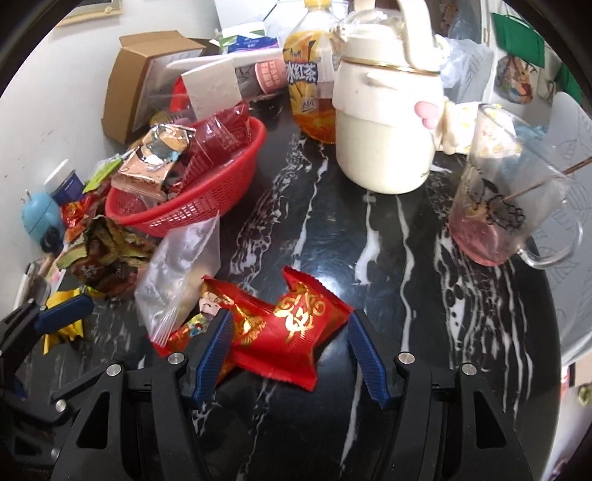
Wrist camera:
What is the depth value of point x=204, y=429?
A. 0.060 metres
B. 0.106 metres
B
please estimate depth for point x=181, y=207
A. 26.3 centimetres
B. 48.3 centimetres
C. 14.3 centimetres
C
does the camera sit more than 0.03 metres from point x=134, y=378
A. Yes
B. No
A
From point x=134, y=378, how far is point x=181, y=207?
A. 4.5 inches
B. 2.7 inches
A
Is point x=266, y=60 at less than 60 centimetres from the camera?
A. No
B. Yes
B
